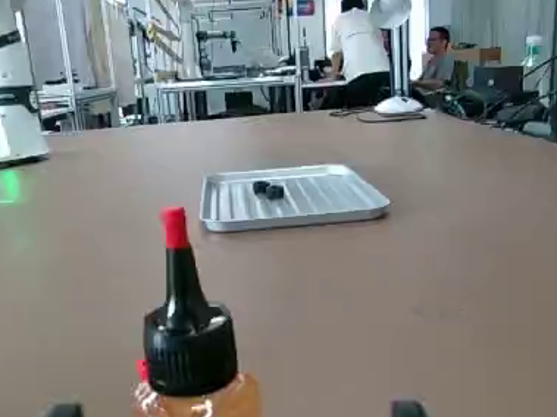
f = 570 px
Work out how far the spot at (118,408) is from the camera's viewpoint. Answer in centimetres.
About 28.2 cm.

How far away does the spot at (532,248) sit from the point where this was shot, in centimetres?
About 46.8 cm.

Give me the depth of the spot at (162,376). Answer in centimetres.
About 13.3 cm.

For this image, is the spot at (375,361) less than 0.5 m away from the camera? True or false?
True.

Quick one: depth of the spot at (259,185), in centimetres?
About 71.1 cm.

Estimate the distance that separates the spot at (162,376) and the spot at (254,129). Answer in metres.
About 1.300 m.

